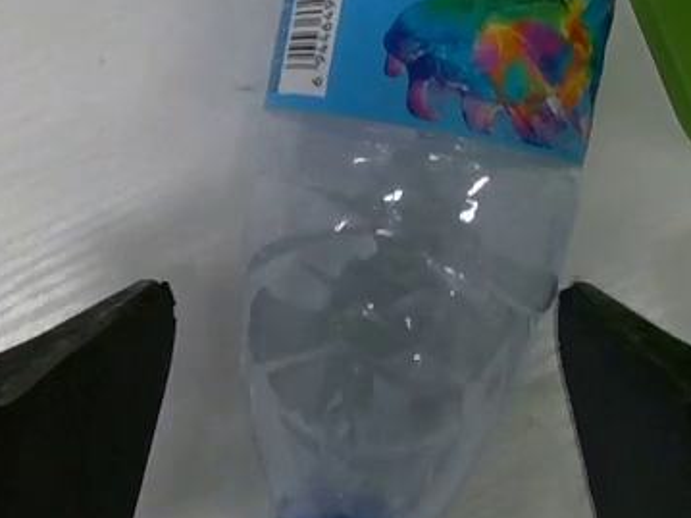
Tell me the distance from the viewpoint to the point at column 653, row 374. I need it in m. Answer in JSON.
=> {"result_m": 0.094}
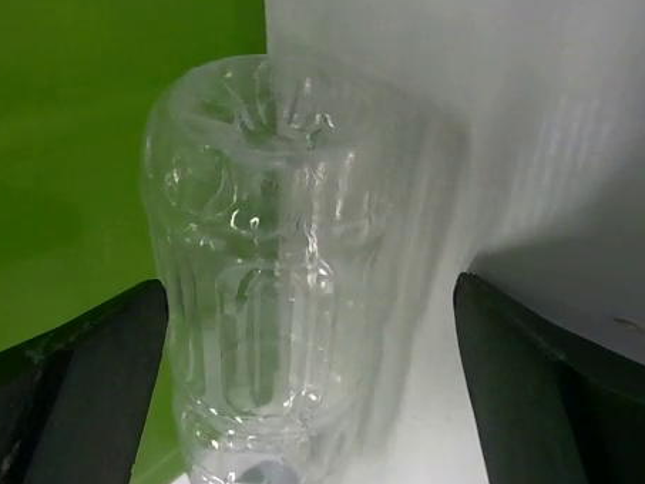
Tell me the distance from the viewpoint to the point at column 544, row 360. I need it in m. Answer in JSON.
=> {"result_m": 0.091}
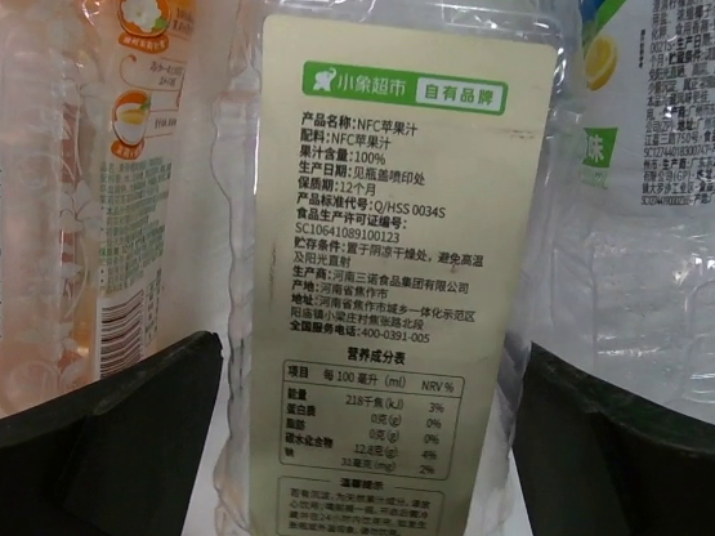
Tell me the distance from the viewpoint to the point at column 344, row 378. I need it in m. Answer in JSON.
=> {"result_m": 0.095}
